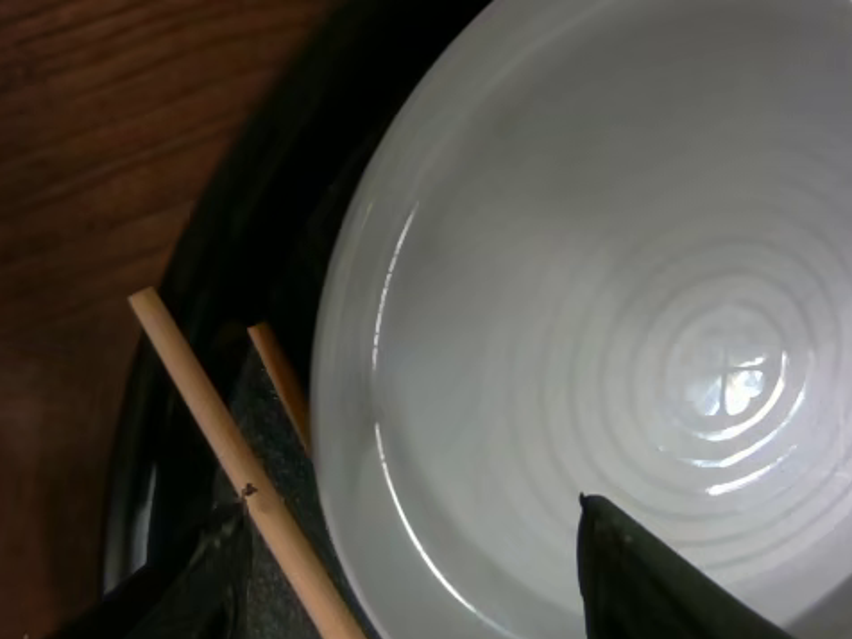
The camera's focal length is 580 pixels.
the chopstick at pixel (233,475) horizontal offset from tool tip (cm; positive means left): 3.2
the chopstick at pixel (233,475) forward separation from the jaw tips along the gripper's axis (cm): 1.0
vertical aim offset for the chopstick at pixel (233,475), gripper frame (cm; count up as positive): 0.2
